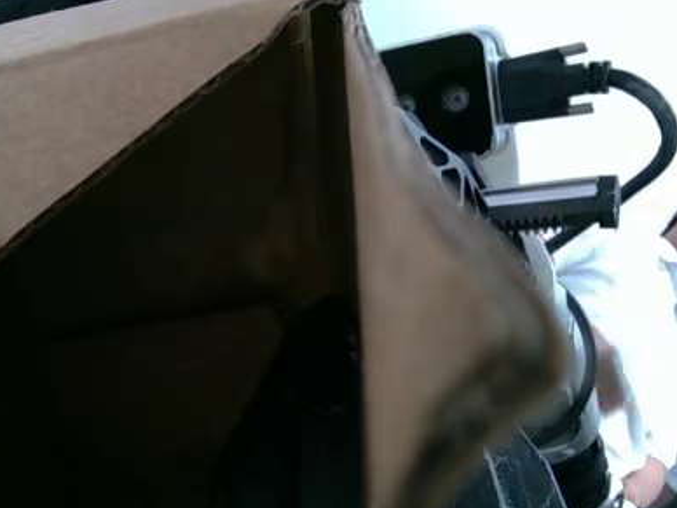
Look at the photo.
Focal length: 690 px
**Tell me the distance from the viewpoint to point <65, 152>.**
Approximately 5.7 cm.

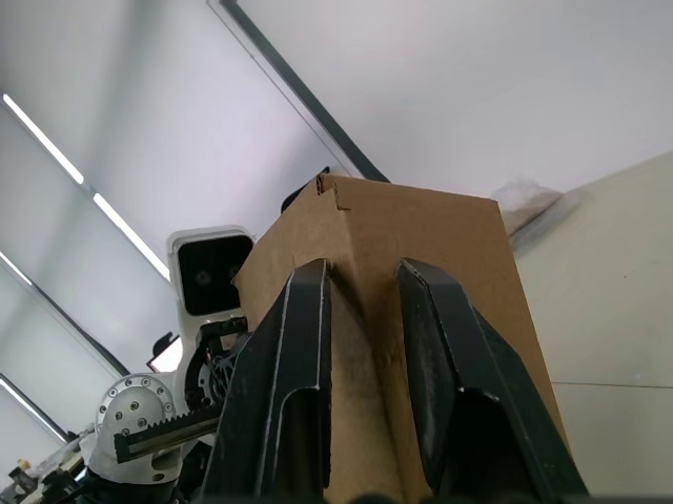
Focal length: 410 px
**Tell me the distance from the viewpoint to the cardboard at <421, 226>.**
Approximately 11.6 cm.

